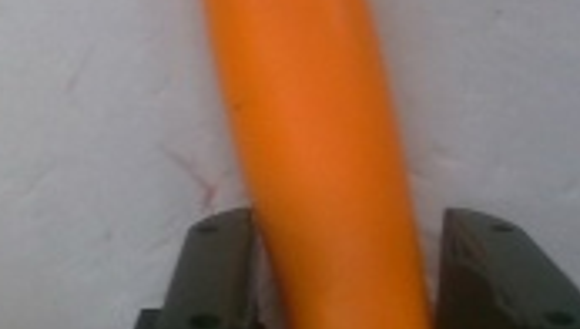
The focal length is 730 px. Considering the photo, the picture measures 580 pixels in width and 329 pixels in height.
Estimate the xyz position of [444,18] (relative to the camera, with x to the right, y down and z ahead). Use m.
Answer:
(0.026, -0.024, 0.124)

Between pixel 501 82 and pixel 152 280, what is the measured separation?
0.064m

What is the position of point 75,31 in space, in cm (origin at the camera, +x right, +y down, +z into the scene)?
(-3.7, -2.3, 12.7)

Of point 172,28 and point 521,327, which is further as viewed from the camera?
point 172,28

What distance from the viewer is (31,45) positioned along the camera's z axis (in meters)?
0.127

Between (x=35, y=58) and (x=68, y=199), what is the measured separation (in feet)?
0.087

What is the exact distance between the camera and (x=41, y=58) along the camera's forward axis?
0.126 meters

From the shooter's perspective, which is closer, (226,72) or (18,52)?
(226,72)

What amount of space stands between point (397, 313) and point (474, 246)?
1.2 centimetres

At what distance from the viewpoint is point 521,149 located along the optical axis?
4.54 inches

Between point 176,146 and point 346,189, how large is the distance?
0.040 metres

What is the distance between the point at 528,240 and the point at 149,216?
0.194ft

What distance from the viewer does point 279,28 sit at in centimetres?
9.5

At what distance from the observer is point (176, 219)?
11.5 cm

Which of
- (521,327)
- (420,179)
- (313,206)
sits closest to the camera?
(521,327)

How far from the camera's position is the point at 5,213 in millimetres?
117

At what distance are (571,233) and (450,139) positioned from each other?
2.3 centimetres

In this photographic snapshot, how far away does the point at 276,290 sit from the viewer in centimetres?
9.1

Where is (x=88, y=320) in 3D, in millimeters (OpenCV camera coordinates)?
(-31, 24, 111)

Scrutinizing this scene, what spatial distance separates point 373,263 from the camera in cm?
8.6

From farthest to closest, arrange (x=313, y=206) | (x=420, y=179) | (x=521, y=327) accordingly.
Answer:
(x=420, y=179), (x=313, y=206), (x=521, y=327)

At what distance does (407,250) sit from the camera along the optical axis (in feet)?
0.289

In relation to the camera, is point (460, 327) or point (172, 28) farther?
point (172, 28)
